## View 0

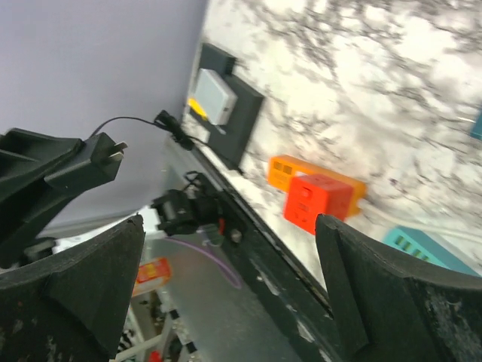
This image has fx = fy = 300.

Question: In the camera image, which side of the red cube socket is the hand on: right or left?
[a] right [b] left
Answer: b

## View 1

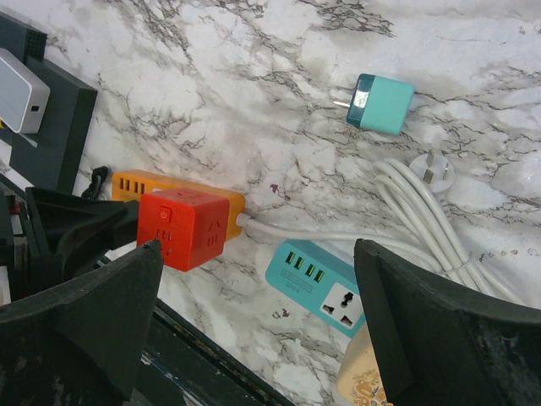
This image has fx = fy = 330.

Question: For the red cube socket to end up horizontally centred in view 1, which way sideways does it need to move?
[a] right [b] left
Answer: a

